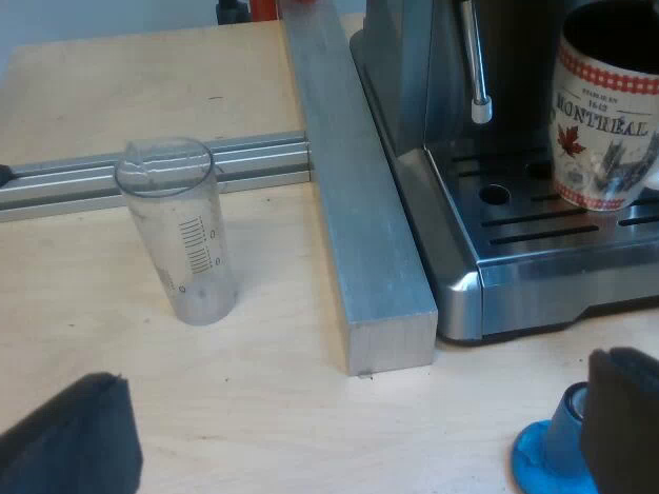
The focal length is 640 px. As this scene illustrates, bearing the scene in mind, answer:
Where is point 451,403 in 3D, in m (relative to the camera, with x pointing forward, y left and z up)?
(0.356, -0.068, -0.088)

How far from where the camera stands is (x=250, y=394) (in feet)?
1.200

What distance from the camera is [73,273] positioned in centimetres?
43.9

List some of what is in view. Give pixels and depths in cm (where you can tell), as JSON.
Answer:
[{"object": "measuring glass", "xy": [186, 233]}, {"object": "steam wand", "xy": [477, 59], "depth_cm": 38.4}, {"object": "blue tamper", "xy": [551, 459], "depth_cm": 30.1}, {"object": "mug", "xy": [607, 122], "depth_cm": 32.7}, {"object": "square metal beam", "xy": [356, 228], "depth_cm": 38.7}, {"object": "espresso machine", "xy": [455, 249], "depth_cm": 36.5}]

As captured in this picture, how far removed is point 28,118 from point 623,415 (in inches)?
22.80

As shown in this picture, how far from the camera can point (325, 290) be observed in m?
0.419

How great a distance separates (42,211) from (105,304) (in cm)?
10.9

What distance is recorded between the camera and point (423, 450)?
33.7 centimetres

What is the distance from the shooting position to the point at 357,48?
529 mm

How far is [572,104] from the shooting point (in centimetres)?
33.6

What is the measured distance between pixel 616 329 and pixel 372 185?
0.174 m

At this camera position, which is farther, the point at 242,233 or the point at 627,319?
the point at 242,233

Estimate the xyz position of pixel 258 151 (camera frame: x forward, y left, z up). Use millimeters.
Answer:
(492, 54, 73)

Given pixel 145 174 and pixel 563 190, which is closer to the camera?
pixel 145 174

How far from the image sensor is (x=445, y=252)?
0.366 m

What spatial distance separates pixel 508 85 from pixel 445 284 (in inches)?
5.86

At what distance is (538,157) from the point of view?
0.419m

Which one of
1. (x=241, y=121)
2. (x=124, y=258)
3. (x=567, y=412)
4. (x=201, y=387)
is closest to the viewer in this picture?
(x=567, y=412)
